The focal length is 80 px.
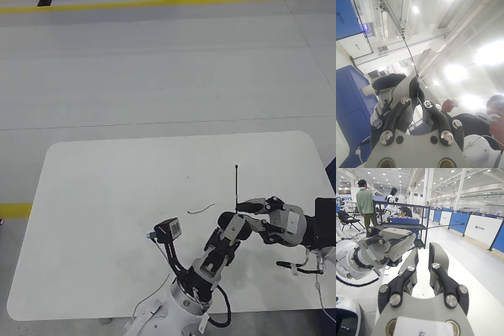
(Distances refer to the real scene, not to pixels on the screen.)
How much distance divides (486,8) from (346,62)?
25.536 ft

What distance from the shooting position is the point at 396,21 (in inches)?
174.73

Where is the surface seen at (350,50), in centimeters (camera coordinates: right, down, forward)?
(-308.6, -146.5, 335.6)

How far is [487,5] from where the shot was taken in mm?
3997

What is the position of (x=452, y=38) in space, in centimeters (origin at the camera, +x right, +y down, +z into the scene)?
(247.9, -341.2, 605.3)

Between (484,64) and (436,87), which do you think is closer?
(484,64)

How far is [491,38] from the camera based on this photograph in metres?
5.134

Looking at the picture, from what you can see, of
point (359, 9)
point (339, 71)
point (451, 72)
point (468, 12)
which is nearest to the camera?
point (339, 71)

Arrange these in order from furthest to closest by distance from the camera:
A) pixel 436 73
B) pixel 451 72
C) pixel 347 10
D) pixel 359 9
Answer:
pixel 436 73 > pixel 451 72 > pixel 359 9 > pixel 347 10

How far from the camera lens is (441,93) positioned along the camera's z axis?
32.138 feet

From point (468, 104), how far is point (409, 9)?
898.0 cm

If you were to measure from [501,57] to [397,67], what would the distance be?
886.4 cm

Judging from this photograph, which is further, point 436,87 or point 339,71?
point 436,87

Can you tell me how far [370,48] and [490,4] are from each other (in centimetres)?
698.0

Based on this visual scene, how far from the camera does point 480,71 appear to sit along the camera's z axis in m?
6.357

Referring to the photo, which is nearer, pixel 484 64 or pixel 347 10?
pixel 347 10

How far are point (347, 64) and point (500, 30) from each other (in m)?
8.467

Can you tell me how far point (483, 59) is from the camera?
6032 mm

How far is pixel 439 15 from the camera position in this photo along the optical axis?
5105mm

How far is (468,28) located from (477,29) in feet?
1.897

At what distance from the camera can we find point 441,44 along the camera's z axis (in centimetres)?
576.0

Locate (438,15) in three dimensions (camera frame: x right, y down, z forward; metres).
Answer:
(1.216, -4.498, 5.118)

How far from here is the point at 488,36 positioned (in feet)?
17.094
